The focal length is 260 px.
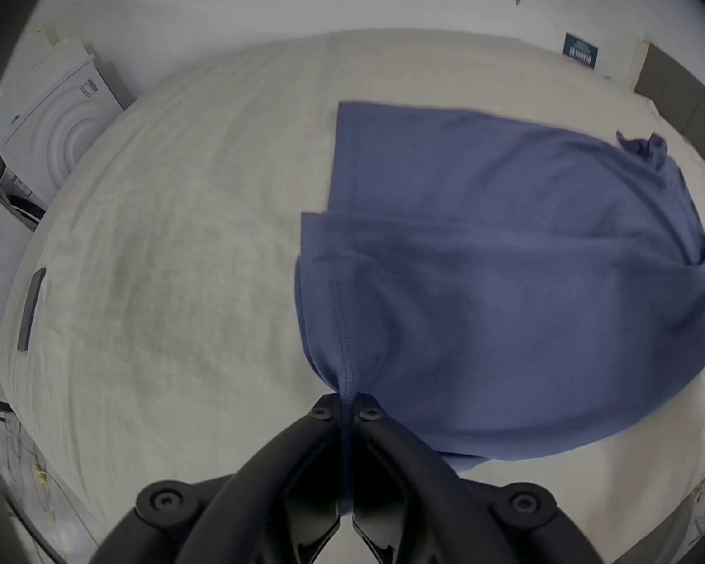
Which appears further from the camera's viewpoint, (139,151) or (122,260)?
(139,151)

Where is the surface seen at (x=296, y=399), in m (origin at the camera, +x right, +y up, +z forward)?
(-0.034, -0.071, 0.143)

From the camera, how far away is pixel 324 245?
0.577 feet

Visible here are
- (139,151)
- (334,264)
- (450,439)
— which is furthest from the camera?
(139,151)

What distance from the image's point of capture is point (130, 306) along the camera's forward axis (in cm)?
18.1

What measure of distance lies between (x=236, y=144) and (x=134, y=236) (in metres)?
0.159

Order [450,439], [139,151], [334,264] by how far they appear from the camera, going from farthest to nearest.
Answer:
[139,151]
[334,264]
[450,439]

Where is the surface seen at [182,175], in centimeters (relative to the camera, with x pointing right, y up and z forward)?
(-20.2, 12.8, 24.4)

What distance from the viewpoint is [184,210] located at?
0.218m

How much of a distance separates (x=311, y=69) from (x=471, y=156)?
0.333 metres

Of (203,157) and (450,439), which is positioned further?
(203,157)

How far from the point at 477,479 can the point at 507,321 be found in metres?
0.101

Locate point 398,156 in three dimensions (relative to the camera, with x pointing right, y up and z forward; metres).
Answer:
(0.041, 0.111, 0.207)

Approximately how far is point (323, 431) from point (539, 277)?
0.556ft

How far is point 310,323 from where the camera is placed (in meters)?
0.154

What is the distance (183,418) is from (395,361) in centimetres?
15.5

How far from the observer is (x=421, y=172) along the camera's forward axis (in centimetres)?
19.6

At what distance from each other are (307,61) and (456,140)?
37.6 centimetres

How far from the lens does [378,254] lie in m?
0.169

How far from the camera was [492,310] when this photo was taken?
0.480 feet

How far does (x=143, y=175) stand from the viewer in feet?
0.873

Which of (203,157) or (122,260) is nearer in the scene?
(122,260)

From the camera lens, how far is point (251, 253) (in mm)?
186
